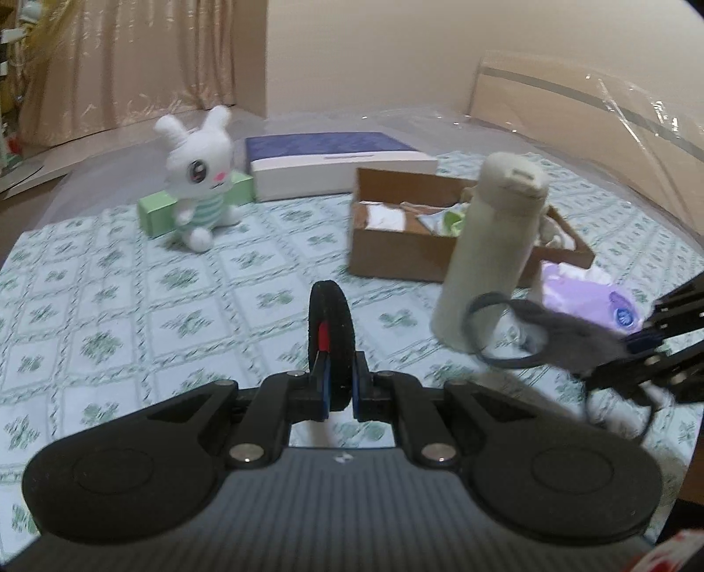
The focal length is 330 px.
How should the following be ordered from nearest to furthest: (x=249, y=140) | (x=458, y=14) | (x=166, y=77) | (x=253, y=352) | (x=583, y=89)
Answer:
(x=253, y=352) < (x=249, y=140) < (x=583, y=89) < (x=458, y=14) < (x=166, y=77)

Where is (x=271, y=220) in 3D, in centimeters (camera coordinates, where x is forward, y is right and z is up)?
(49.1, -11.0, 9.0)

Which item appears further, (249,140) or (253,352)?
(249,140)

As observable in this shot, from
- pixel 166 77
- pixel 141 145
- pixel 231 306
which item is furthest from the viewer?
pixel 166 77

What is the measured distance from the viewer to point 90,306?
302mm

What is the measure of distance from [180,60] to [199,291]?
182.9cm

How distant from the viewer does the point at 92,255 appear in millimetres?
383

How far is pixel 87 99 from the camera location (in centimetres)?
122.0

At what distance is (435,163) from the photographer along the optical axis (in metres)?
0.608

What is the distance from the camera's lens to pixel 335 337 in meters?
0.149

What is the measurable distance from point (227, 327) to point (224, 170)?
0.218 m

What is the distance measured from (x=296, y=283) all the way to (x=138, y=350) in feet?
0.617

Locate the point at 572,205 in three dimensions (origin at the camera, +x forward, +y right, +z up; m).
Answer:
(0.650, 0.567, 0.182)

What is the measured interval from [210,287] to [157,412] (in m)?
0.300

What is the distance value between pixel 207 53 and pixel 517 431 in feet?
6.731

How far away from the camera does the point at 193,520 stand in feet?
0.126

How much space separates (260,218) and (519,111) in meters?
1.614

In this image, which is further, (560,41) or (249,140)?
(560,41)

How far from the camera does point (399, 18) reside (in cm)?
117.4

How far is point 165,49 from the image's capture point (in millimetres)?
1319

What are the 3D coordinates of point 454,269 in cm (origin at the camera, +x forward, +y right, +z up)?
(28.2, 10.0, 0.9)

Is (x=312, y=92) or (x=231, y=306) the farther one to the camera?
(x=312, y=92)

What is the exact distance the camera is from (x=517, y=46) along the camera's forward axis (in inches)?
50.89
